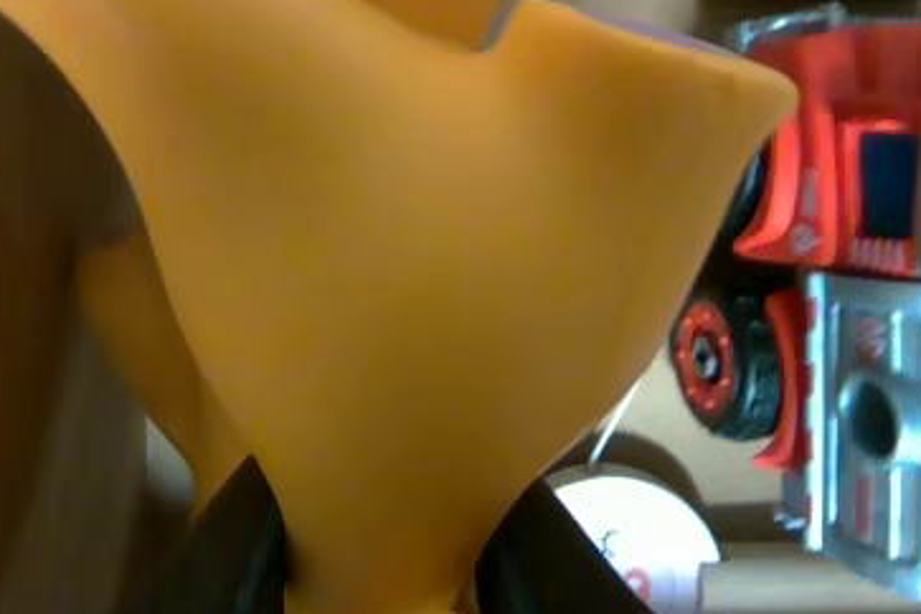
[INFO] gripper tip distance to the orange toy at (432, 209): 1.6 in.
